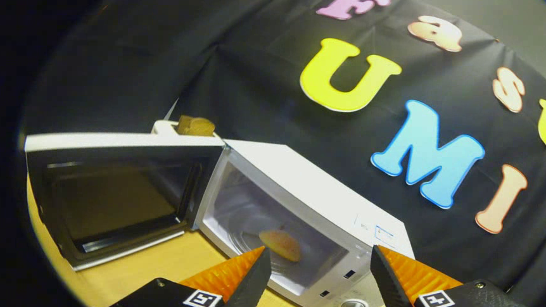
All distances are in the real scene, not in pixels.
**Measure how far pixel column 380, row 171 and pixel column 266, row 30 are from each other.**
around 81.6 centimetres

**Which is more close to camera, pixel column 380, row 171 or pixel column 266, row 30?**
pixel column 380, row 171

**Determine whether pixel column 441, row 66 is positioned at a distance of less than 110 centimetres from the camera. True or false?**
true

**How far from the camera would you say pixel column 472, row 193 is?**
around 42.8 centimetres

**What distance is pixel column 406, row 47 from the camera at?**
around 54.2 centimetres

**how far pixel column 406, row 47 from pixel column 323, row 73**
around 35.6 centimetres

